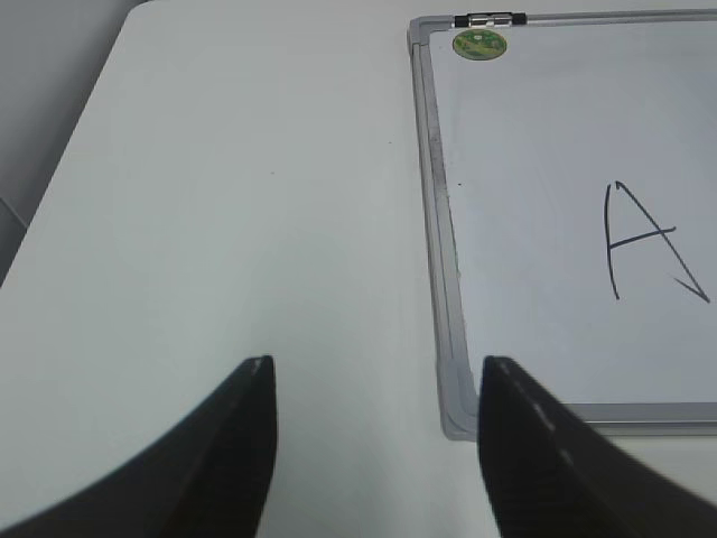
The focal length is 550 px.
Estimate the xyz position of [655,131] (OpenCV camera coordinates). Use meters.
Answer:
(0.257, -0.103, 0.481)

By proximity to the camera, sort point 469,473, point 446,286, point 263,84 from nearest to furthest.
point 469,473, point 446,286, point 263,84

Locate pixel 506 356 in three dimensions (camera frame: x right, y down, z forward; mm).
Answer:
(96, 69, 359)

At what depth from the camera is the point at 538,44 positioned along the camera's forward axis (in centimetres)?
56.9

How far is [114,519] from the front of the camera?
0.064m

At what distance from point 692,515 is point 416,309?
1.053 ft

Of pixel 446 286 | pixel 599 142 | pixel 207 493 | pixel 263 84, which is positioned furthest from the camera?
pixel 263 84

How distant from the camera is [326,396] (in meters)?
0.351

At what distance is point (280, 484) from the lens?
1.049 feet

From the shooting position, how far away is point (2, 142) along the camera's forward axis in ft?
1.610

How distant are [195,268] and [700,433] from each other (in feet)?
1.146

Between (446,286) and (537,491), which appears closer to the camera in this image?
(537,491)

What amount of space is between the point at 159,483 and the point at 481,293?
0.337 meters

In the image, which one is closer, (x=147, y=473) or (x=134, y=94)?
(x=147, y=473)

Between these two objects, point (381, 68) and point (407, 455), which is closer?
point (407, 455)

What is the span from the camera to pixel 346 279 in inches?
15.94

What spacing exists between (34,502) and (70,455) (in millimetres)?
30

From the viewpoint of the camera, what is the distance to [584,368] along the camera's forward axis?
1.154 ft

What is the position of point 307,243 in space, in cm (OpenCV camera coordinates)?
(-4.0, -0.5, 42.7)

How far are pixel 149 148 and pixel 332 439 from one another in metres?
0.319

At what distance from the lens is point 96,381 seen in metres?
0.364

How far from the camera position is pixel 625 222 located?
1.383 ft

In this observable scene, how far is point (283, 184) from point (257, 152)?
0.049 metres
